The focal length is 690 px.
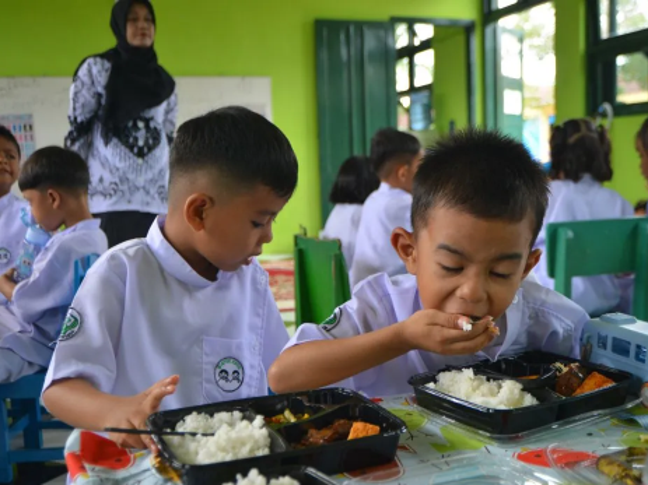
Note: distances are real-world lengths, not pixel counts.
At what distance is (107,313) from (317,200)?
21.7ft

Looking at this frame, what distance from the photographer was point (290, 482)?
2.15 feet

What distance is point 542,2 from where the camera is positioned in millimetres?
6855

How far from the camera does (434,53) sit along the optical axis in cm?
891

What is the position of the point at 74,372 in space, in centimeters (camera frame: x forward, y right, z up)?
(114, -41, -21)

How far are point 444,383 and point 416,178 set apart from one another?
15.5 inches

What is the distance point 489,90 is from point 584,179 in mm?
5370

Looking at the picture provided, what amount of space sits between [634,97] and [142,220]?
4485 millimetres

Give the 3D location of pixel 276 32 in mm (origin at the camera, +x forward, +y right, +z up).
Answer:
(7607, -521, 2308)

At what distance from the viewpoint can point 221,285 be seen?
1419 mm

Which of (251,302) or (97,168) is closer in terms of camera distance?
(251,302)

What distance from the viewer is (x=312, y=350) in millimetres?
1108

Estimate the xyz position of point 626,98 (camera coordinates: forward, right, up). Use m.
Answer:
(5.85, 2.61, 1.24)

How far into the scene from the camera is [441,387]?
3.24 ft

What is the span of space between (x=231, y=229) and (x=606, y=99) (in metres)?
5.65

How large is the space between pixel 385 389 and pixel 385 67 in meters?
6.97

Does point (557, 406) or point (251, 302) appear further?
point (251, 302)

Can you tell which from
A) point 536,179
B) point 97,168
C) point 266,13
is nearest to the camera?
point 536,179

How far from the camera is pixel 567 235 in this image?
85.2 inches

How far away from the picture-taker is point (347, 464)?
2.46 feet

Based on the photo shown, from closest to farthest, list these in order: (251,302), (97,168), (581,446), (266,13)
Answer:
(581,446) < (251,302) < (97,168) < (266,13)

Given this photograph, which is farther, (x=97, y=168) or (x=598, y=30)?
(x=598, y=30)

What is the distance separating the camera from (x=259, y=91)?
759cm
